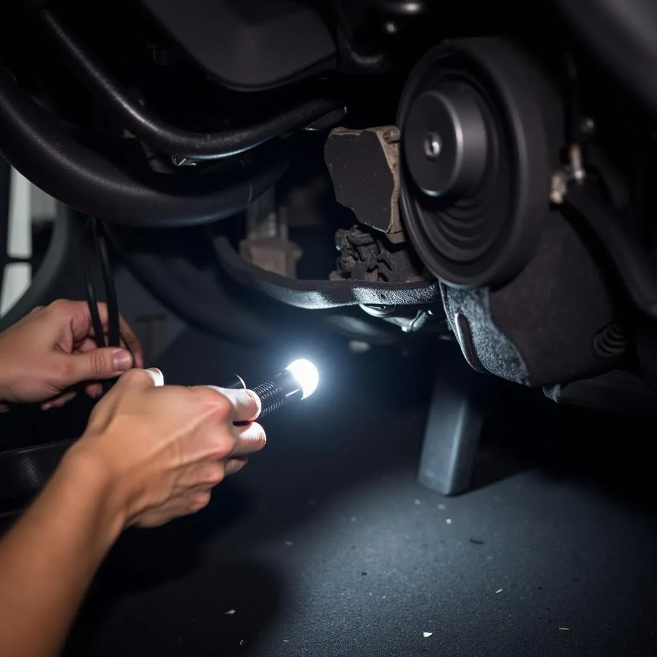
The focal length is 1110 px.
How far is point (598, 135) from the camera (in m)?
0.886
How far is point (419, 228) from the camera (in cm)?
100.7
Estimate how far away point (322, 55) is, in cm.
102.9
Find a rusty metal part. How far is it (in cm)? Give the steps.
Position in the image: (367, 175)
Endpoints: (350, 129), (393, 242)
Size in the image = √((393 - 350)² + (242 - 129)²) = 121 px
Physical size ≈ 11.6 cm
Depth = focal length · physical size / size in the image = 1110 · 11.6 / 121 = 106.4 cm
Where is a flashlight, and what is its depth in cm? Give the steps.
Position in the image: (280, 386)
Endpoints: (212, 386), (319, 378)
Size in the image = √((319 - 212)² + (386 - 378)²) = 107 px
Physical size ≈ 11.1 cm
Depth = focal length · physical size / size in the image = 1110 · 11.1 / 107 = 115.1 cm
